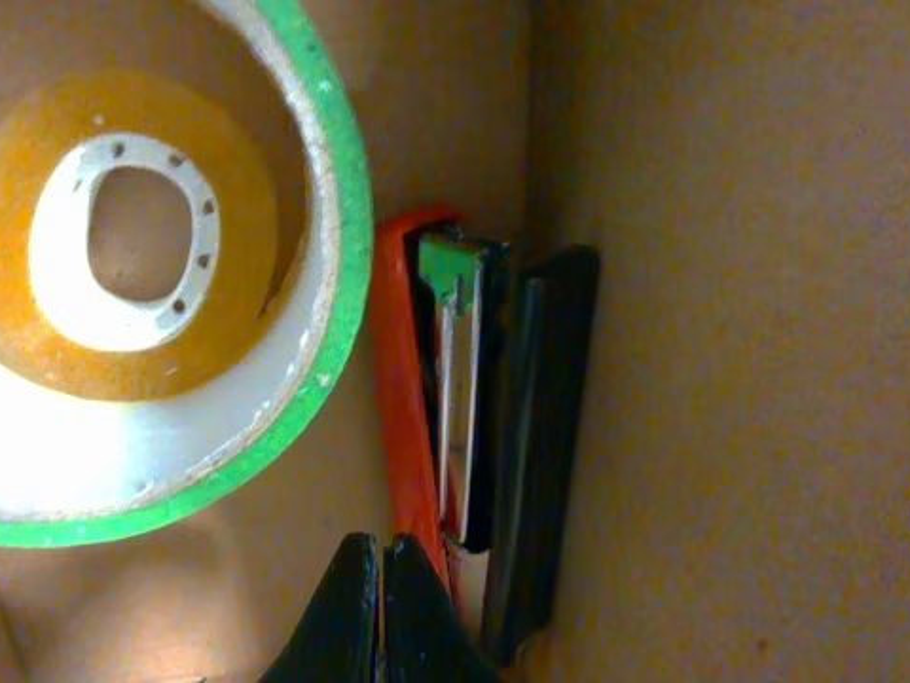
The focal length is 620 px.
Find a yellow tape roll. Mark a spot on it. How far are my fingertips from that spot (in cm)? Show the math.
Where the fingertips would meet: pixel (383, 561), depth ≈ 9.5 cm
Yellow tape roll: pixel (105, 103), depth ≈ 10.8 cm
Ahead = object depth - fingertip depth = 10.8 - 9.5 = 1.3 cm
Right of the fingertips ≈ -4.9 cm
Down from the fingertips ≈ -7.6 cm
Straight-line distance = sqrt(ahead^2 + right^2 + down^2) = sqrt(1.3^2 + (-4.9)^2 + (-7.6)^2) = 9.1 cm
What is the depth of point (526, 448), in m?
0.113
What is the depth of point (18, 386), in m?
0.117
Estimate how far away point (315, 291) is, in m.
0.087
